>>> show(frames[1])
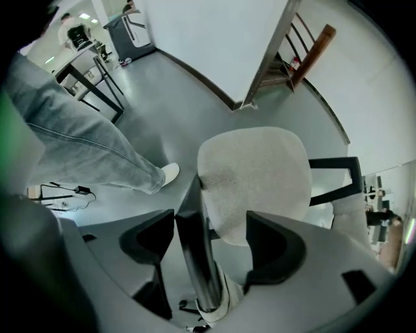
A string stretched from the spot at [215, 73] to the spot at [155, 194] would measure one hundred fifteen centimetres.
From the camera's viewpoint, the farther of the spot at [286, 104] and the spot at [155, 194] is the spot at [286, 104].
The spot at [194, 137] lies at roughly seventy-six centimetres from the camera.
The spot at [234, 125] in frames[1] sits eighty-one centimetres from the camera.
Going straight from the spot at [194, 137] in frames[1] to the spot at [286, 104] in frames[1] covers one hundred thirty-one centimetres.
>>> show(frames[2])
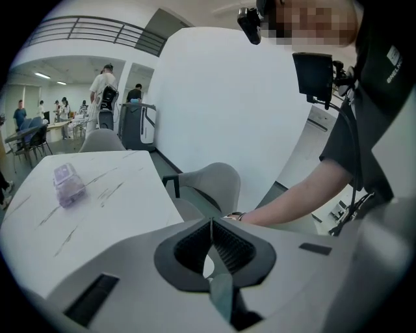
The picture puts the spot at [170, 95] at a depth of one hundred fifty-nine centimetres.
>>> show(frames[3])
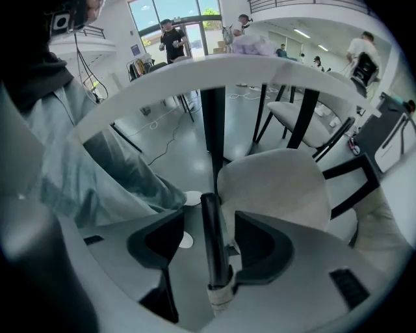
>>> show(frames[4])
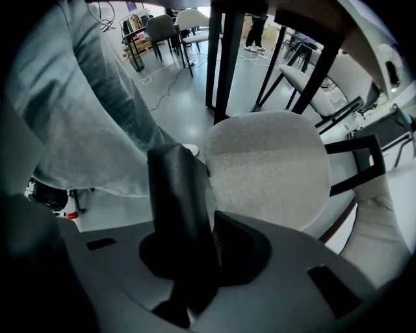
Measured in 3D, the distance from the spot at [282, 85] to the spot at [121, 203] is two hundred five centimetres.
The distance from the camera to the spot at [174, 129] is seventy-four centimetres.
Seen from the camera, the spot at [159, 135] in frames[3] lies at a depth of one hundred twenty centimetres.
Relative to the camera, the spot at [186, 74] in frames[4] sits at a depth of ninety-two centimetres.
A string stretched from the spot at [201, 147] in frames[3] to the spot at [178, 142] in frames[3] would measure thirty centimetres.
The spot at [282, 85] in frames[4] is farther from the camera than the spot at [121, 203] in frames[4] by fourteen centimetres.
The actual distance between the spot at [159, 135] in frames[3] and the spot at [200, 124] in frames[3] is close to fifty-seven centimetres.
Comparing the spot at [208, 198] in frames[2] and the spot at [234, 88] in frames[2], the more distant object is the spot at [208, 198] in frames[2].
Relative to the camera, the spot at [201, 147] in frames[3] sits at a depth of ninety-five centimetres.
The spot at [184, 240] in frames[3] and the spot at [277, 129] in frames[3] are one hundred thirty-three centimetres apart.
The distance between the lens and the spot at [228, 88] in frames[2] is ninety-five centimetres.
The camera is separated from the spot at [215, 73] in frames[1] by seventy-one centimetres.
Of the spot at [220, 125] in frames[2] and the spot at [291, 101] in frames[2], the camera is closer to the spot at [291, 101] in frames[2].
